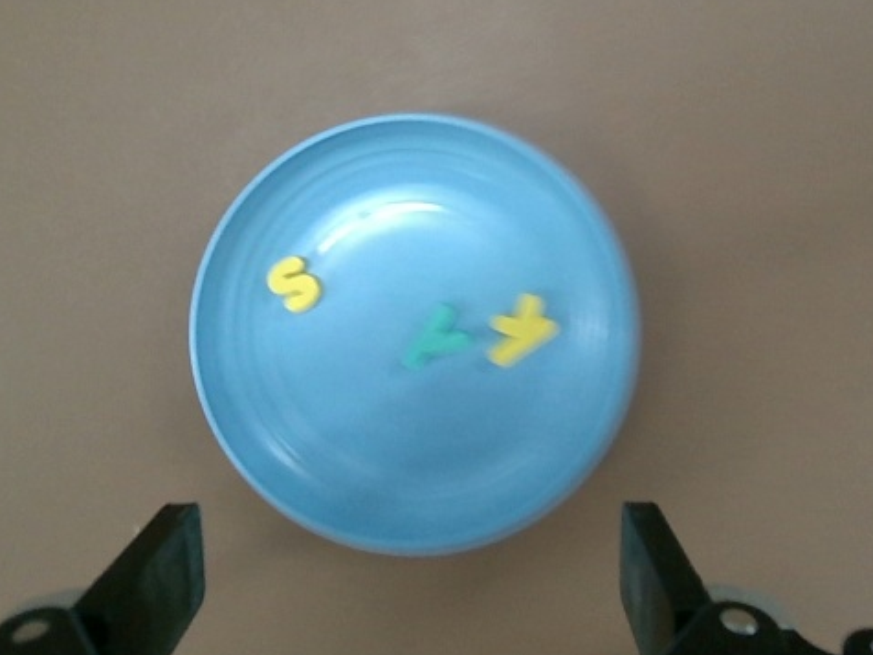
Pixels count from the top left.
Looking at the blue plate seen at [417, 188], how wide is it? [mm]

Approximately 198 mm.

